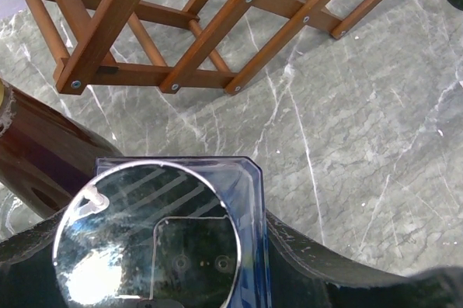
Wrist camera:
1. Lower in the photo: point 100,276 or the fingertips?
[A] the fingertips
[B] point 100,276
B
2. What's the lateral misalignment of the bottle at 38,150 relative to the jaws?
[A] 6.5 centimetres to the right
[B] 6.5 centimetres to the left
B
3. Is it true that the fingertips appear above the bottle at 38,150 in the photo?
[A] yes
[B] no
B
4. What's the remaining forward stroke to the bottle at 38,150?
2.3 centimetres
